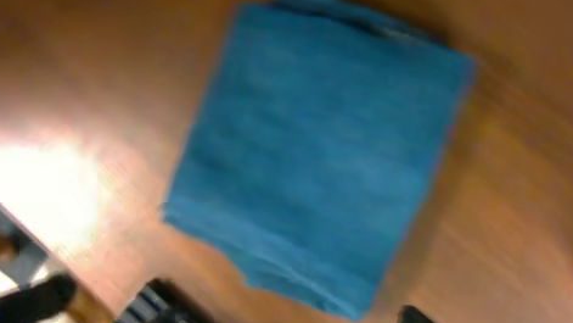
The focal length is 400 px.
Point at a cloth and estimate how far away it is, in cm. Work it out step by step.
Location: (318, 140)
Edge pixels: (259, 287), (369, 8)
Apparent span = √((369 − 259)² + (287 − 8)²) = 300 px
True span ≈ 25.0 cm
Distance = focal length × true span ÷ apparent span = 400 × 25.0 ÷ 300 = 33.3 cm
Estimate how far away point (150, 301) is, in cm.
38.8
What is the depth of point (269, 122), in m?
0.313
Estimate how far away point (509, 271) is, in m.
0.342
